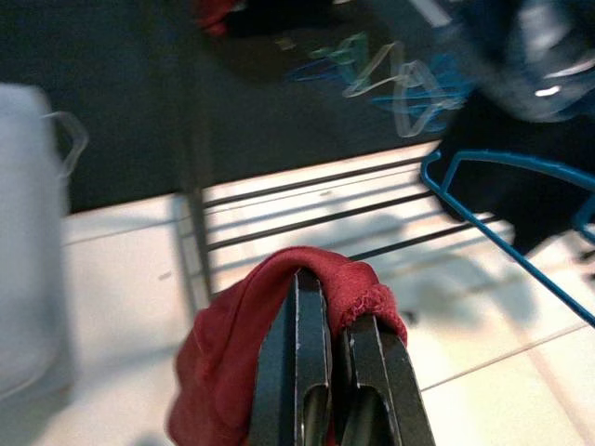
[request] what is distance of point (250, 219) to the camera
In inches, please.
[reply] 39.8
[request] Can you tell if point (450, 330) is more than 20 in away from the camera?
[reply] Yes.
[request] Tell me how far into the scene point (541, 418) sits, measured from the camera. In inches, please.
[reply] 32.2
[request] In this image, which is closer: point (256, 253) or point (575, 16)?
[reply] point (575, 16)
[request] Please give distance of point (541, 418) from point (544, 397). In inches, please.
[reply] 1.9
[request] If I'm looking through this camera, how far away is point (544, 397) in inches?
[reply] 33.2
[request] How far back from the lens is point (461, 354) in inches?
[reply] 34.7
